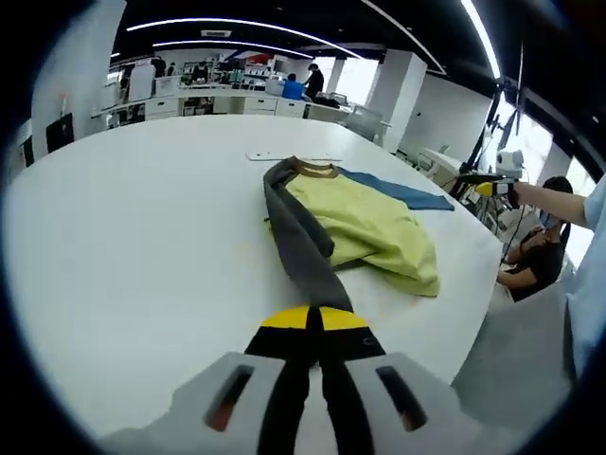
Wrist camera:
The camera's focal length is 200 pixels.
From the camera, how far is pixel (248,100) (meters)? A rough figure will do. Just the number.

1.9

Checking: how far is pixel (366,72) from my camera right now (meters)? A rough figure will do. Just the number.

4.5

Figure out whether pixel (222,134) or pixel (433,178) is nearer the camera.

pixel (222,134)

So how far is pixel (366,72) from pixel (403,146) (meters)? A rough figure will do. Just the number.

2.5

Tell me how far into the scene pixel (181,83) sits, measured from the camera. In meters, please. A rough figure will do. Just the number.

3.2

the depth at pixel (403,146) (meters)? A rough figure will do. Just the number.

4.7

